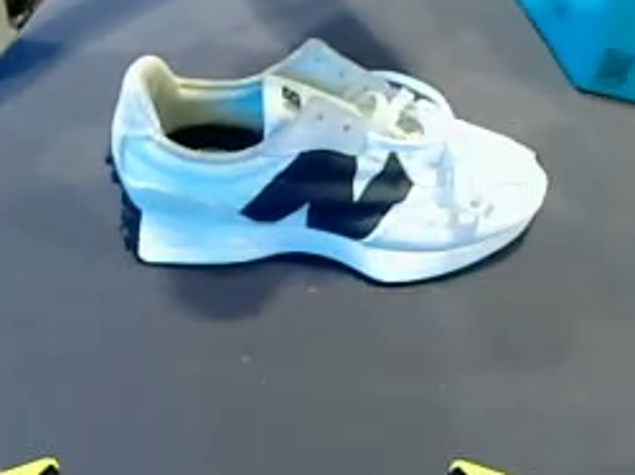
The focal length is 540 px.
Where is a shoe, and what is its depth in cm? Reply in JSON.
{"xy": [323, 171], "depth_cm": 29.2}
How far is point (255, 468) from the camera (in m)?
0.270
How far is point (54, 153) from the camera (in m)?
0.417
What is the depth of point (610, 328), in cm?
31.3
